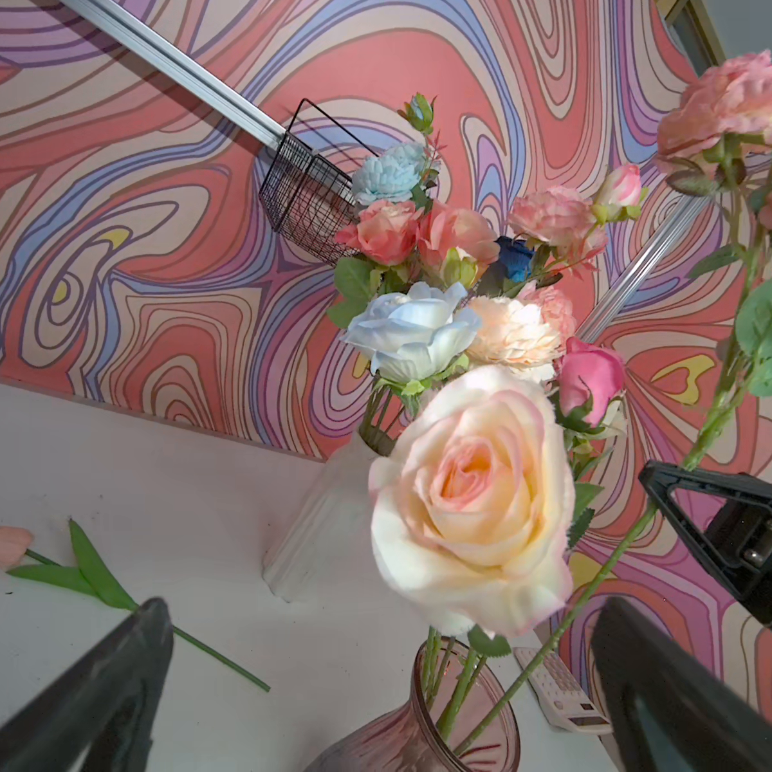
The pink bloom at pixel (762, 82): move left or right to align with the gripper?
left
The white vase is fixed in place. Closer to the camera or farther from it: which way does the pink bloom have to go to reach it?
farther
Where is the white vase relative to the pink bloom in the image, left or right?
left
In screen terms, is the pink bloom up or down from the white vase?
up
